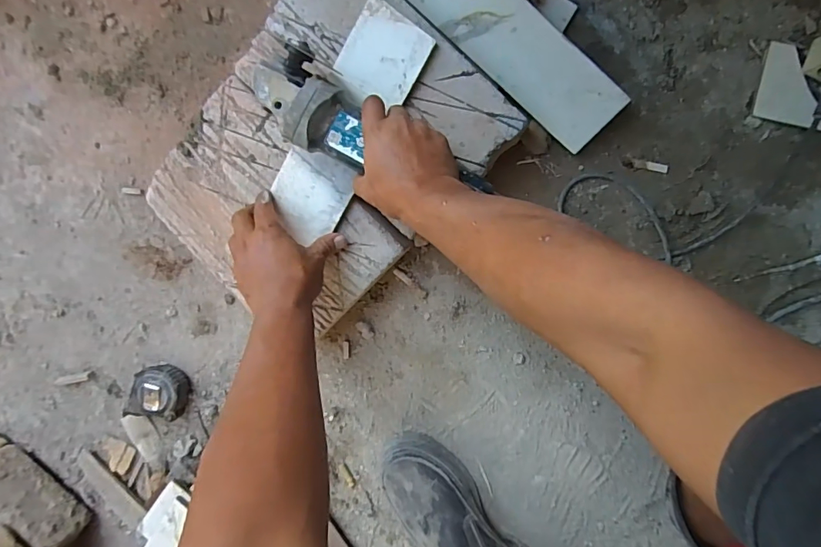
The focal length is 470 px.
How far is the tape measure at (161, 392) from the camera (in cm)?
65.8
